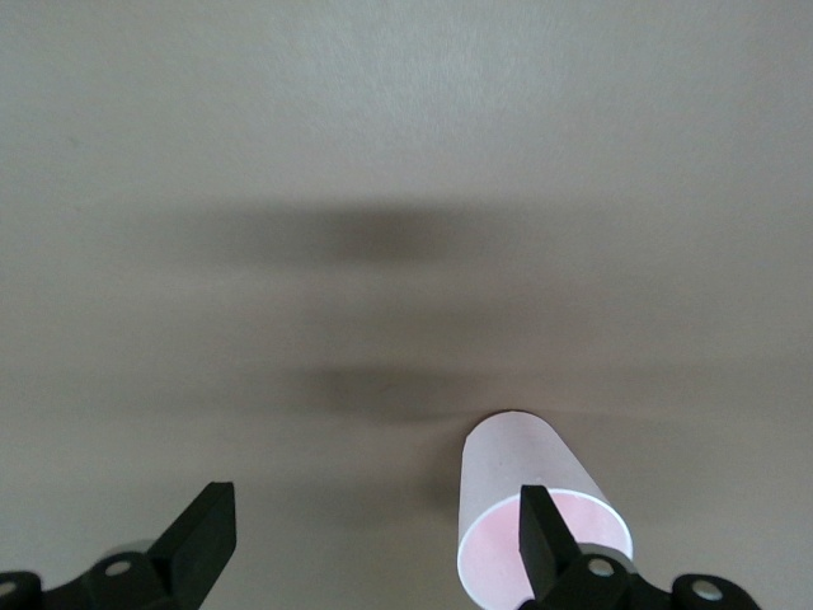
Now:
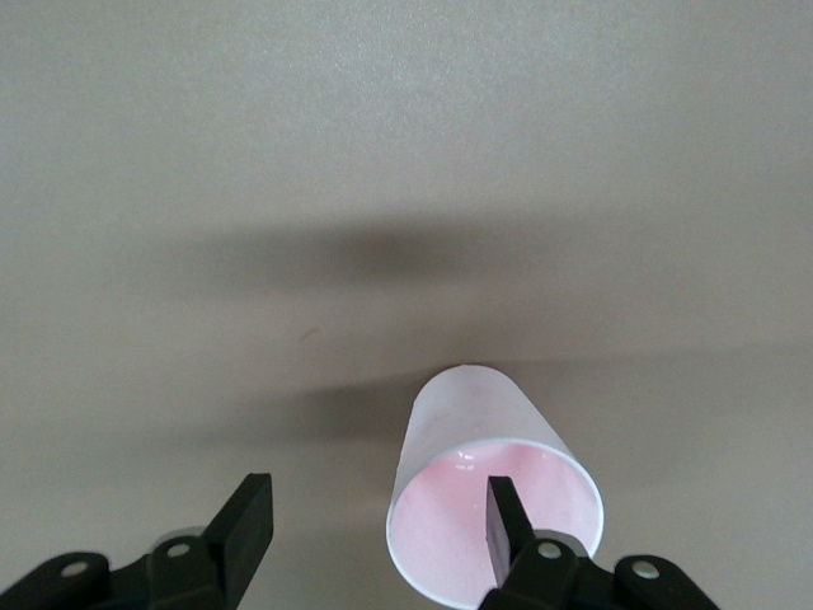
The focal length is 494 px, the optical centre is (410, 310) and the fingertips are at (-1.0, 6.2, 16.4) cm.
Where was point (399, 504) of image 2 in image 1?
[466, 543]
